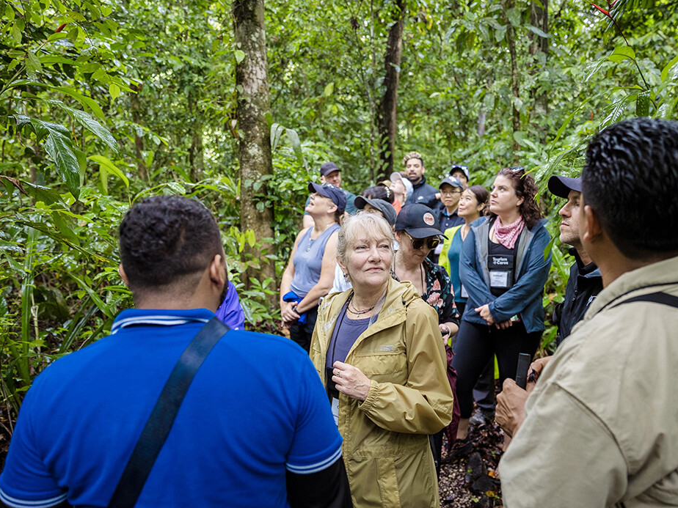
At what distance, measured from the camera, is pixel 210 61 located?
7.67 metres

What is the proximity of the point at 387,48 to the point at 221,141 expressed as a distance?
3790 mm

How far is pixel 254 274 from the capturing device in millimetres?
5891

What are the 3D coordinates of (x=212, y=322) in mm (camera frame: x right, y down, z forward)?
(-316, 172, 1248)

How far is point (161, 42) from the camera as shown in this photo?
23.9ft

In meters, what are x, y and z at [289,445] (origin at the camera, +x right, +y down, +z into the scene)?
(-0.13, 0.50, 1.27)

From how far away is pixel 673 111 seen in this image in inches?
90.4

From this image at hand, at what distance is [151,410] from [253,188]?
15.9 ft

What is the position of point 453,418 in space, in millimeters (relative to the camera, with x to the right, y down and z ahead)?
(665, 954, 2754)

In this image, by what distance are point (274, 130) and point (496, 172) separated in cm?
268

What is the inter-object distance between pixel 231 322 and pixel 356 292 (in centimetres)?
94

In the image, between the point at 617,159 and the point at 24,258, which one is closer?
the point at 617,159

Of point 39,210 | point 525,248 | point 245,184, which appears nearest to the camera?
point 39,210

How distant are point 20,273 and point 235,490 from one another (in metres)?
2.36

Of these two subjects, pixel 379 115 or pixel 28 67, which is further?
pixel 379 115

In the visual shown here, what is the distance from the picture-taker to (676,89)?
2520 millimetres

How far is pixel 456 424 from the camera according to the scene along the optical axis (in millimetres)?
2831

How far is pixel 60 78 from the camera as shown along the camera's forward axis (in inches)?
125

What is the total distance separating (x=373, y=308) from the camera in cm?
234

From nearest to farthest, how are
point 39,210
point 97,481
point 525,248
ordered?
point 97,481 → point 39,210 → point 525,248

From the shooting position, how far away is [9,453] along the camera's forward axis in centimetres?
116

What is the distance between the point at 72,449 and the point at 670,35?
9.41 m

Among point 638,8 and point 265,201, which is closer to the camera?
point 638,8
